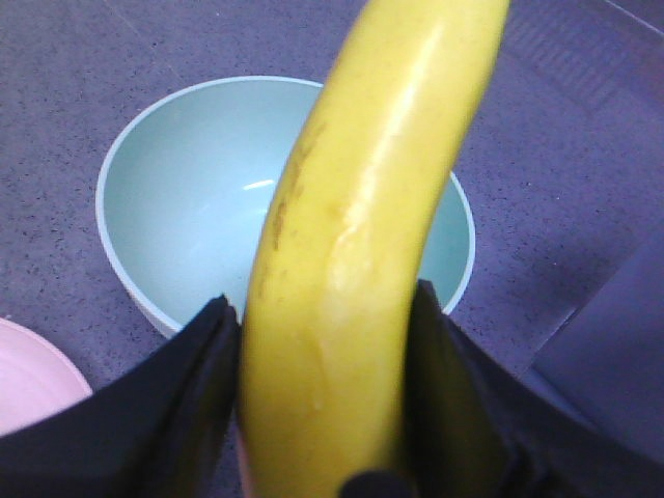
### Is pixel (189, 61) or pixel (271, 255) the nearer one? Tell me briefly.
Pixel (271, 255), it seems.

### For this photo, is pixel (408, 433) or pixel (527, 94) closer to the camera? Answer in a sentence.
It looks like pixel (408, 433) is nearer.

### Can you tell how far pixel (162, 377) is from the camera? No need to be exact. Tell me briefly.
About 8 cm.

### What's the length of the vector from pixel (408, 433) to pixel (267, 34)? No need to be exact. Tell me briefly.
approx 49 cm

